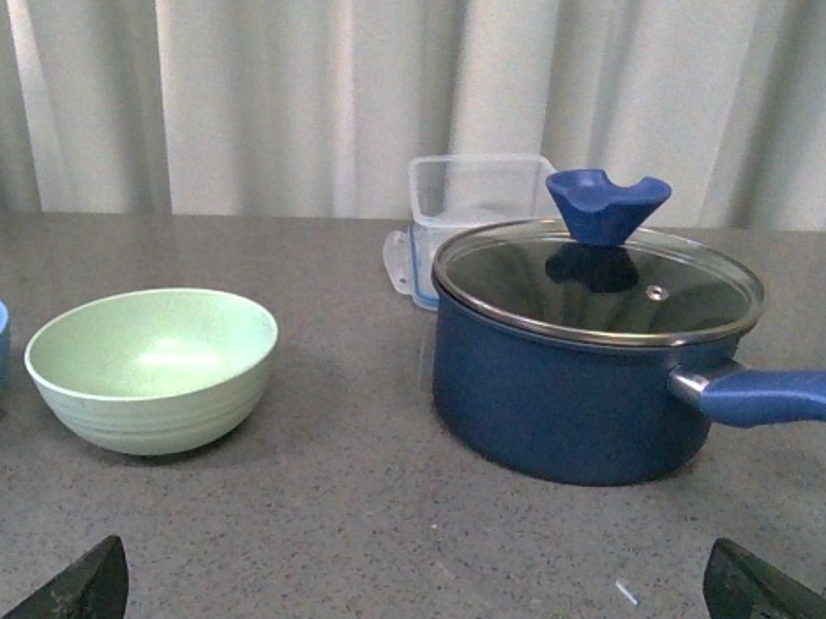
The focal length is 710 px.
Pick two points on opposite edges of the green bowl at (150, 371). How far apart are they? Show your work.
Physical size ≈ 12.3 cm
Edges: (29, 372), (269, 372)
Size in the image = 269 − 29 = 240 px
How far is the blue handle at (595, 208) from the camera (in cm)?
33.7
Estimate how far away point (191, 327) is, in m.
0.445
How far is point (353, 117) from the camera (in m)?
0.717
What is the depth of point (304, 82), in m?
0.727
